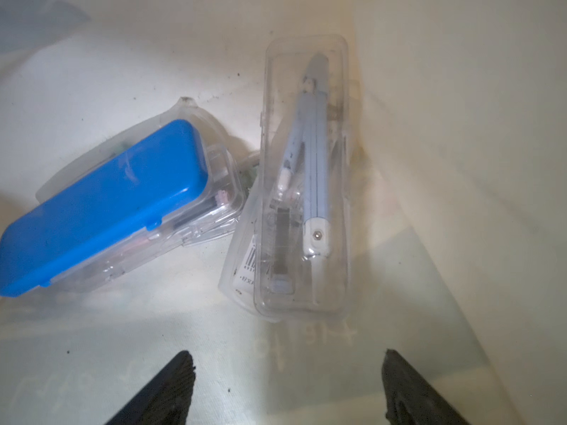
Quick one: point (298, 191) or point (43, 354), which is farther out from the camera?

Point (43, 354) is more distant.

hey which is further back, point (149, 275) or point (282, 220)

Point (149, 275) sits farther back.

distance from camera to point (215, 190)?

137 mm.

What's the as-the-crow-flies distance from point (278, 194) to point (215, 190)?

Straight line: 36 mm.

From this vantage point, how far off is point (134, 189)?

Maybe 134 mm.

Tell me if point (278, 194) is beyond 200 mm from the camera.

Nope

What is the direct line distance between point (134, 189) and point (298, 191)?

About 91 mm apart.

